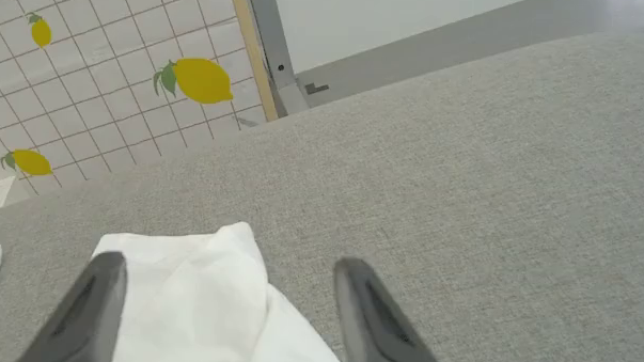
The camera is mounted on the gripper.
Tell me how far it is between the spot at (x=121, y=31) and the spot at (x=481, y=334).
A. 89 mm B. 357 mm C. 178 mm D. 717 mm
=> D. 717 mm
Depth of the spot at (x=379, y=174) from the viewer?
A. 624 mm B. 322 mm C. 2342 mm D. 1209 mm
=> B. 322 mm
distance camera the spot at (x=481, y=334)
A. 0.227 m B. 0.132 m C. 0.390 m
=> A. 0.227 m
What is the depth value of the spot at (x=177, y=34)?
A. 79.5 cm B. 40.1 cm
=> A. 79.5 cm
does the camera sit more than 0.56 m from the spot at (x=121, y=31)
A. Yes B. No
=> A. Yes
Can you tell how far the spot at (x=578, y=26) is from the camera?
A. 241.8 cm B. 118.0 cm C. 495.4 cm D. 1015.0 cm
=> B. 118.0 cm
